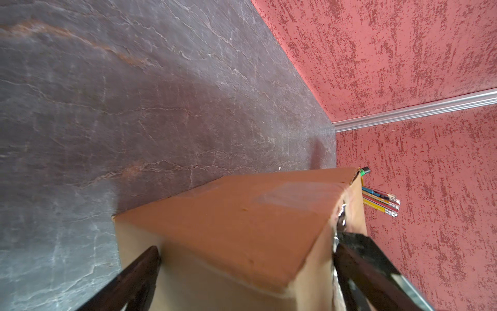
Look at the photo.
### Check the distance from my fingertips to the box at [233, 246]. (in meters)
Around 0.031 m to the box at [233, 246].

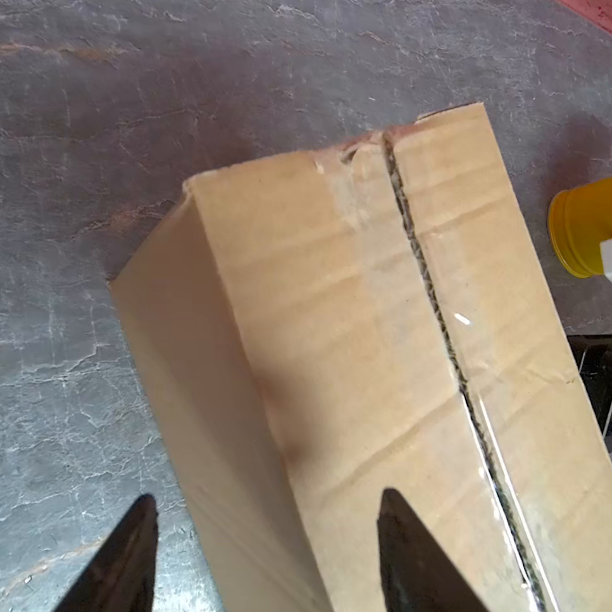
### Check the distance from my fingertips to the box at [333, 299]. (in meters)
Around 0.056 m to the box at [333, 299].

